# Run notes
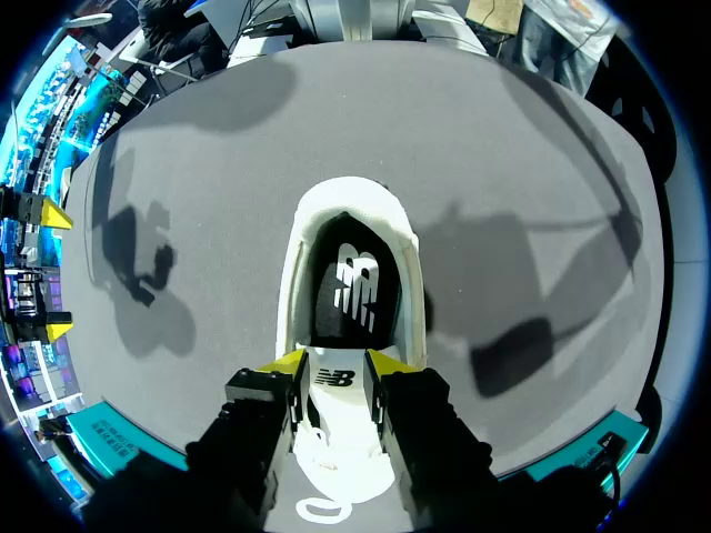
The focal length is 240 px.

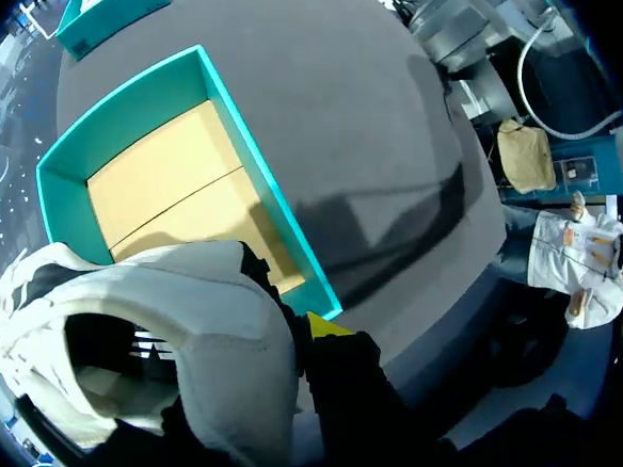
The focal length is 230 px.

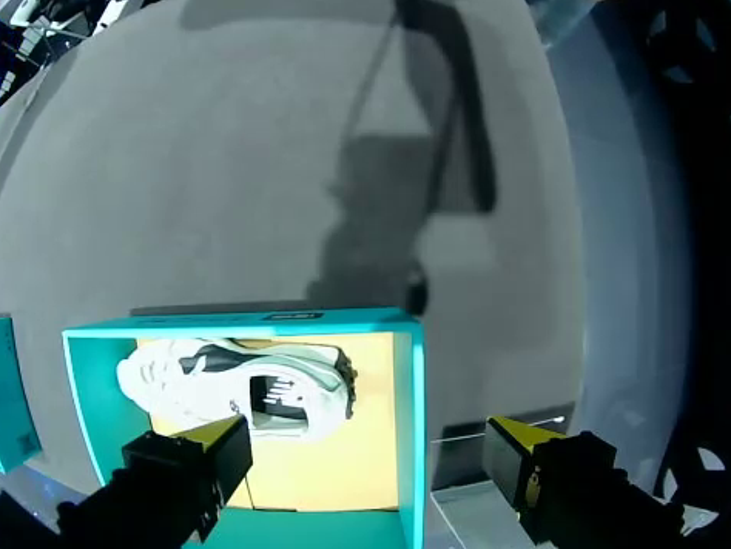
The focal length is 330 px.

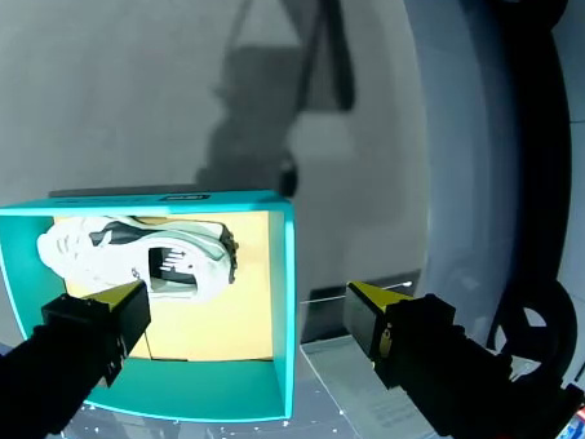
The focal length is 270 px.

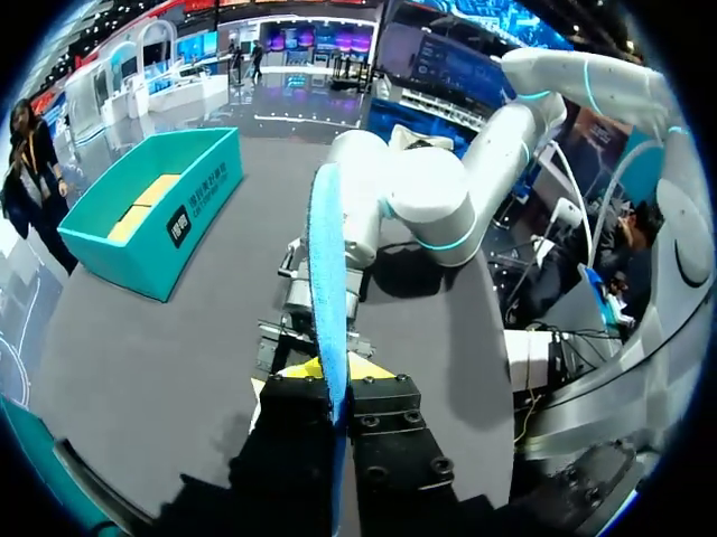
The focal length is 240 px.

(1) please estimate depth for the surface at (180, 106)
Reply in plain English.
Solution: The z-distance from the camera to the surface at (180, 106) is 2.883m.
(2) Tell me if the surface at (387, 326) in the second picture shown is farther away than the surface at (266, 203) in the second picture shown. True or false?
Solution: True.
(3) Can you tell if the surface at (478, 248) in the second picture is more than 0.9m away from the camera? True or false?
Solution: False.
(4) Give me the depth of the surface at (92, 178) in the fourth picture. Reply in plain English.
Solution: The surface at (92, 178) in the fourth picture appears at a camera distance of 0.325m.
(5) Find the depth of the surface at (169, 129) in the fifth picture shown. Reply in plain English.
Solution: In camera coordinates, the surface at (169, 129) in the fifth picture shown has a depth of 2.438m.
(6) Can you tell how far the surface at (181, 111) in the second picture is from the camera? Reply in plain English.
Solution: The camera is separated from the surface at (181, 111) in the second picture by 0.294m.
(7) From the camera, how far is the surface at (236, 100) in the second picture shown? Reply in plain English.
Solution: The distance between the lens and the surface at (236, 100) in the second picture shown is 0.327m.
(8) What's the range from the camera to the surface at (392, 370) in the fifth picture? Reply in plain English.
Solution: Seen from the camera, the surface at (392, 370) in the fifth picture lies at a depth of 0.312m.
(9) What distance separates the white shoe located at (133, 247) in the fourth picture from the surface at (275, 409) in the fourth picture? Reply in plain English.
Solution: As the crow flies, the white shoe located at (133, 247) in the fourth picture to the surface at (275, 409) in the fourth picture is 0.287m.
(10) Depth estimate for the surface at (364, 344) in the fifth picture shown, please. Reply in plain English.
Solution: The surface at (364, 344) in the fifth picture shown has a depth from the camera of 0.243m.
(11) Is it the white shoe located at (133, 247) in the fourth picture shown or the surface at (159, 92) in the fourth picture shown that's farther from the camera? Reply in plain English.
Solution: Of the two, the white shoe located at (133, 247) in the fourth picture shown and the surface at (159, 92) in the fourth picture shown, the farther is the surface at (159, 92) in the fourth picture shown.
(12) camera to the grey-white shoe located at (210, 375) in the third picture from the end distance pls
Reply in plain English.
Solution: The depth at the grey-white shoe located at (210, 375) in the third picture from the end is 0.284m.
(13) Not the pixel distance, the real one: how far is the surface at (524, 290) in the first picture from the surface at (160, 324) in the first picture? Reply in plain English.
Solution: The surface at (160, 324) in the first picture lies at a distance from the surface at (524, 290) in the first picture of about 0.419m.
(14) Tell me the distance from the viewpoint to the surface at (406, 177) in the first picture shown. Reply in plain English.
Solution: Seen from the camera, the surface at (406, 177) in the first picture shown lies at a depth of 0.199m.
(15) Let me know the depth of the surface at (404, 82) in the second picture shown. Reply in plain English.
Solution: The distance between the lens and the surface at (404, 82) in the second picture shown is 0.414m.
